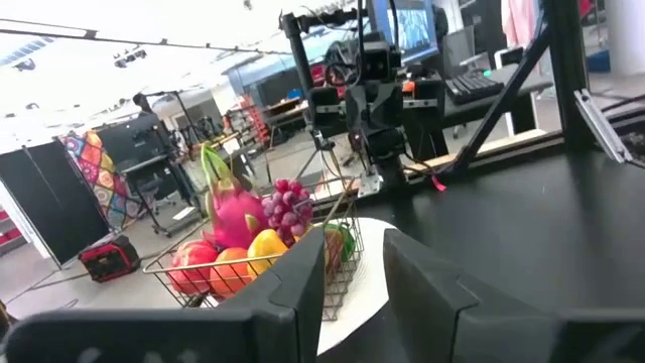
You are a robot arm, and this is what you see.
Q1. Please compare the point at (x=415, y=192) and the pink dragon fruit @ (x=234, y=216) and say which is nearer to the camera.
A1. the pink dragon fruit @ (x=234, y=216)

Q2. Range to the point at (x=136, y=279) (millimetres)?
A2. 3214 mm

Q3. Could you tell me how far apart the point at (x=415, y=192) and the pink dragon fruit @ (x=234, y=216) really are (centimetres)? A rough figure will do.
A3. 38 cm

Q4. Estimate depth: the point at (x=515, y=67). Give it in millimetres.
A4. 1271 mm

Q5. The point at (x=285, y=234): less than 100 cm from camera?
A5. yes

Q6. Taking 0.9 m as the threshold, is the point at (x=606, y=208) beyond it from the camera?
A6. no

